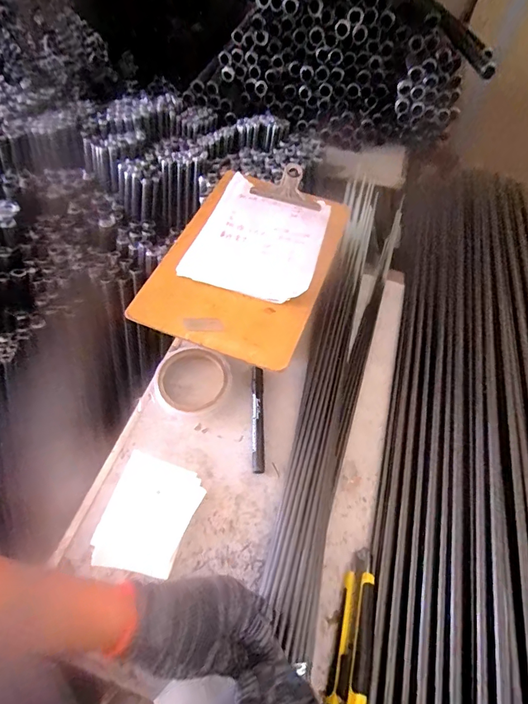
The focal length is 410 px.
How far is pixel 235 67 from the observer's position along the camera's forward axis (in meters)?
0.78

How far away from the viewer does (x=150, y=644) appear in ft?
0.95

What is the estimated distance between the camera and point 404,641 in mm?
393

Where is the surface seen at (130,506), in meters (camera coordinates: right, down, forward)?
(-0.146, 0.170, 0.453)

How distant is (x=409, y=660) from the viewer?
38.3 centimetres

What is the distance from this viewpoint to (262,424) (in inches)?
20.16

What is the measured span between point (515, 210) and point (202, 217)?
21.60 inches

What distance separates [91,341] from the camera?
2.347 ft

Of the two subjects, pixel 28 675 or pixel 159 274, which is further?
pixel 159 274

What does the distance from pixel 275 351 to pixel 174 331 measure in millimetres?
115

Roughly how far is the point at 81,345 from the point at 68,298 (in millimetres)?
81

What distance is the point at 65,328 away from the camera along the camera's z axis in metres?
0.68

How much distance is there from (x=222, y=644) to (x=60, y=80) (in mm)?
1052

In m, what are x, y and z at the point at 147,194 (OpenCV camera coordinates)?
(-0.217, -0.292, 0.768)

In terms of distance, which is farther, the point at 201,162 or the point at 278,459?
the point at 201,162

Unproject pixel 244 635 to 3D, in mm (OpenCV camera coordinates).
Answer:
(-15, 217, 317)

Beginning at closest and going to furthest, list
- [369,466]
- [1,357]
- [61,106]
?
[369,466] < [1,357] < [61,106]

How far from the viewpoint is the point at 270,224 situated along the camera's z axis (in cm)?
53.7

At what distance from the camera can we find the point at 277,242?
1.718ft

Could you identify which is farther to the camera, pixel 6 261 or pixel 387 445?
pixel 6 261

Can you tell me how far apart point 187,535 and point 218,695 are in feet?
0.46

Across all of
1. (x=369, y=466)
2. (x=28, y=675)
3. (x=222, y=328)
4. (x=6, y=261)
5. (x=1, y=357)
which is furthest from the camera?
(x=6, y=261)

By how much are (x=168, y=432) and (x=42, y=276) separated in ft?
1.34
